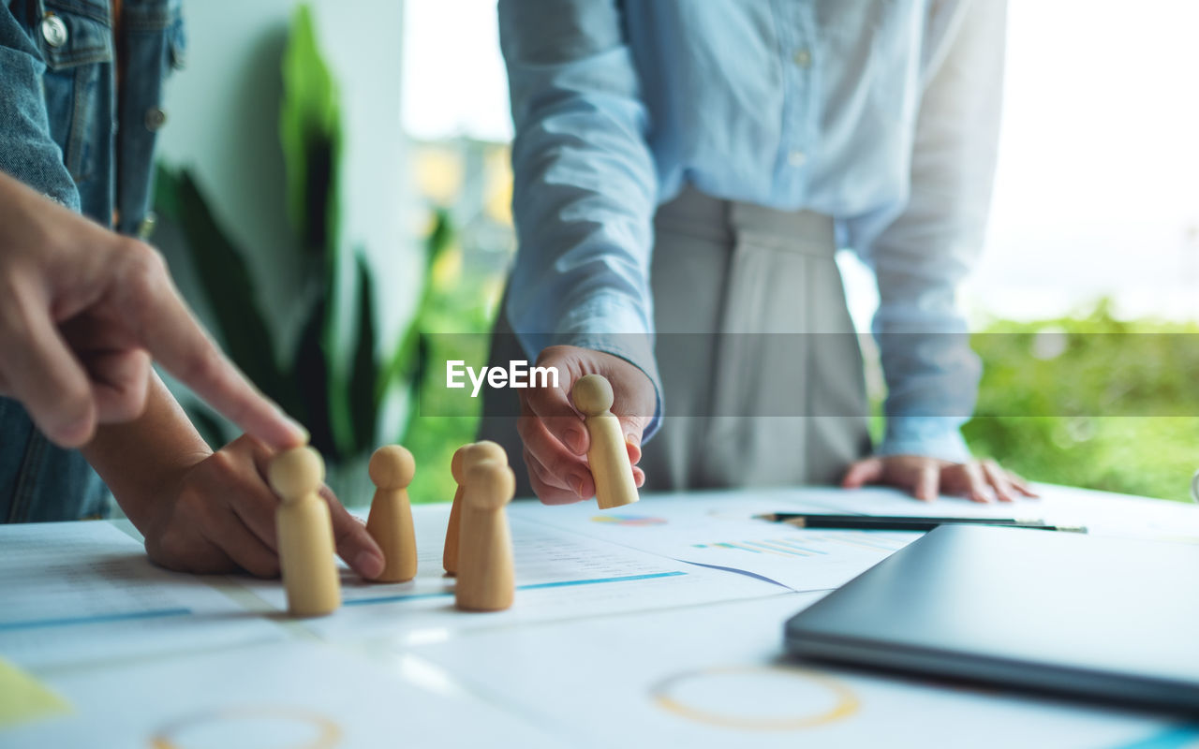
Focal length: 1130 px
From this vantage point, how far off is the wooden peg figure at pixel (304, 534)? I need it in cm.
Answer:
39.1
What's the distance from my viewpoint to the spot at pixel (88, 341)? I need it in cm.
Answer:
37.8
How far is the spot at pixel (33, 231) from me, looking through this camera? I need it in cm.
Answer:
35.0
What distance separates the spot at pixel (116, 390) from the camera? I need it in cm.
Answer:
38.1
